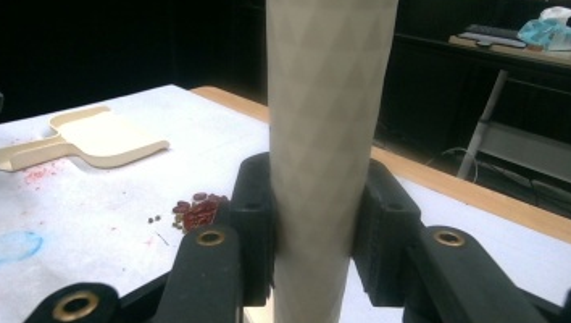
<question>In terms of distance from the camera, does the spot at pixel <376, 52> exceed the spot at pixel <181, 209>? Answer yes or no.</question>
<answer>no</answer>
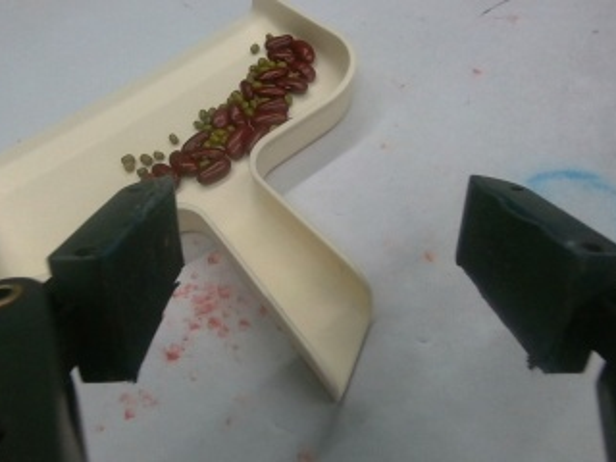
<question>In terms of distance from the camera, does the spot at pixel <212, 441> exceed the spot at pixel <93, 62>? Answer yes or no.</question>
<answer>no</answer>
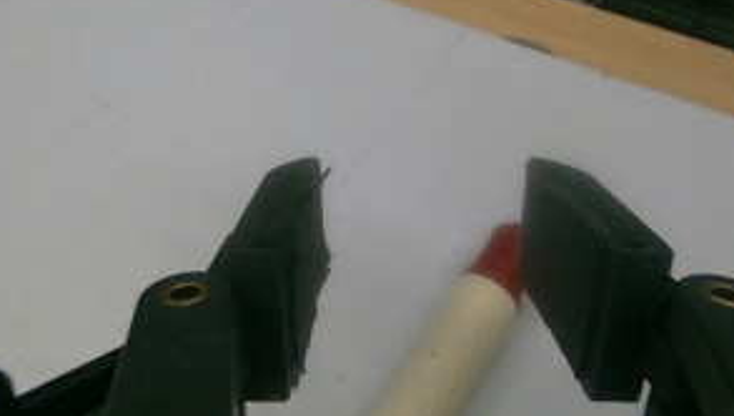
<question>In terms of distance from the camera, does the spot at pixel <244, 63> exceed the spot at pixel <392, 231>? Answer yes or no.</question>
<answer>yes</answer>
